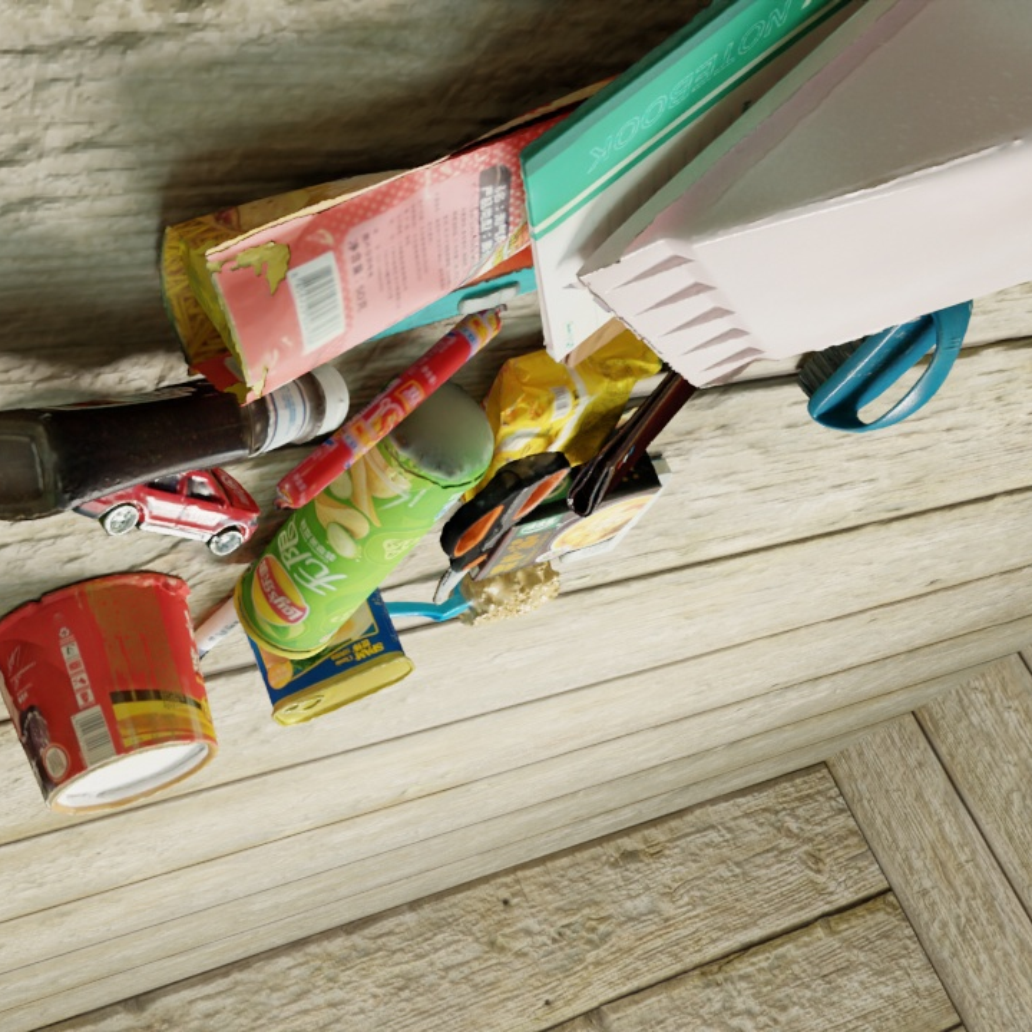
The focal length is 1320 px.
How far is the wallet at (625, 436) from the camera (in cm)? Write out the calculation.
Opposite edges: (686, 379), (569, 508)
Actual span: about 10.2 cm
Span in the image = sqrt((686 - 569)^2 + (508 - 379)^2) = 174 px
Distance = focal length * actual span / span in the image = 1320 * 10.2 / 174 = 77.4 cm
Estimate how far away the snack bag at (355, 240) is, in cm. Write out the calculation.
Opposite edges: (162, 235), (604, 86)
Actual span: about 19.0 cm
Span in the image = sqrt((604 - 162)^2 + (235 - 86)^2) = 466 px
Distance = focal length * actual span / span in the image = 1320 * 19.0 / 466 = 53.8 cm
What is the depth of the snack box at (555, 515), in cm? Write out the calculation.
Opposite edges: (471, 577), (666, 462)
Actual span: about 15.3 cm
Span in the image = sqrt((666 - 471)^2 + (577 - 462)^2) = 226 px
Distance = focal length * actual span / span in the image = 1320 * 15.3 / 226 = 89.4 cm
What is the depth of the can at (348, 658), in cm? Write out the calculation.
Opposite edges: (264, 685), (399, 636)
Actual span: about 9.9 cm
Span in the image = sqrt((399 - 264)^2 + (685 - 636)^2) = 144 px
Distance = focal length * actual span / span in the image = 1320 * 9.9 / 144 = 90.8 cm
